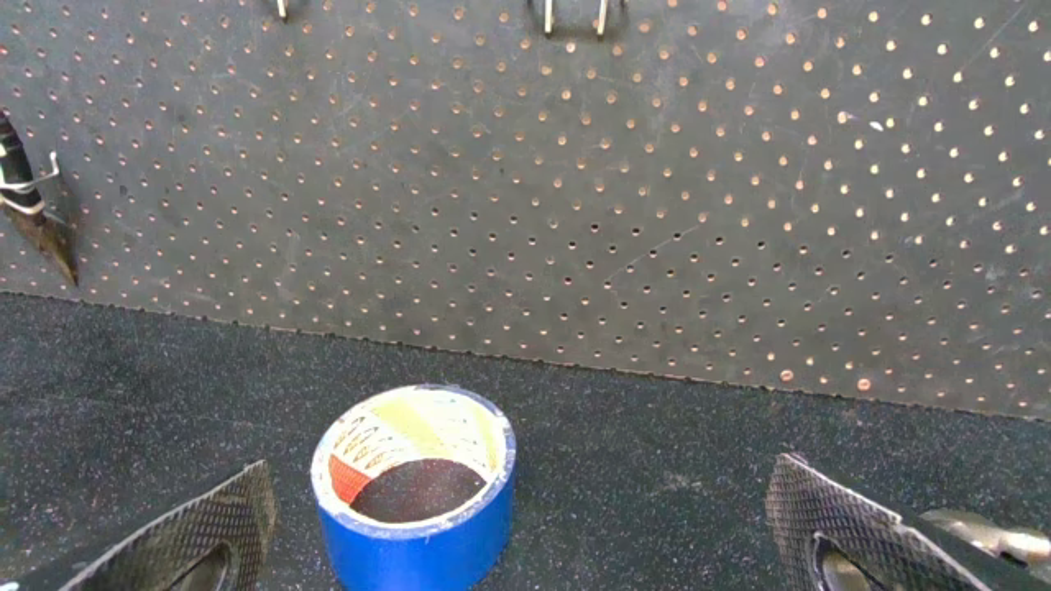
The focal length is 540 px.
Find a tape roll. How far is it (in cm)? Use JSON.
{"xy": [414, 457], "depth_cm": 30.0}
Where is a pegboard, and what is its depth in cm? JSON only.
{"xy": [710, 196], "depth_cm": 31.8}
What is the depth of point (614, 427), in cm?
33.2
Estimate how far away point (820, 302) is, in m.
0.337
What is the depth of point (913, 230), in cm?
30.9
